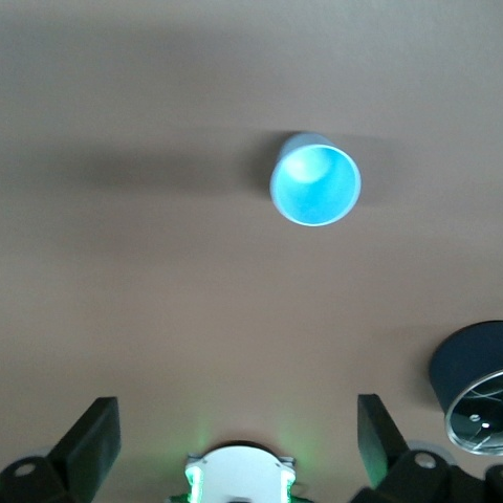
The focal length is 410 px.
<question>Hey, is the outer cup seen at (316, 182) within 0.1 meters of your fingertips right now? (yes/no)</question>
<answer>No.</answer>
